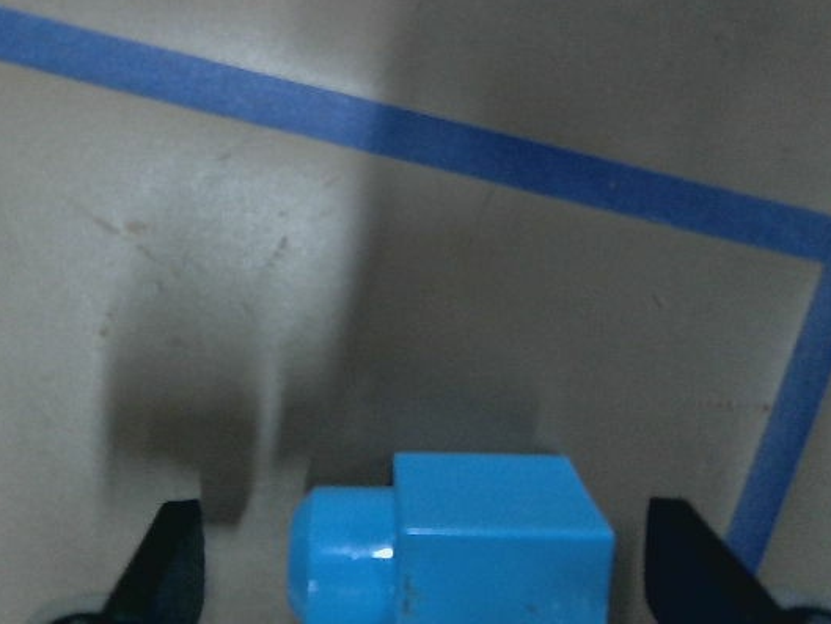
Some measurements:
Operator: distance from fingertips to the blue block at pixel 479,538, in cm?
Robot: 3cm
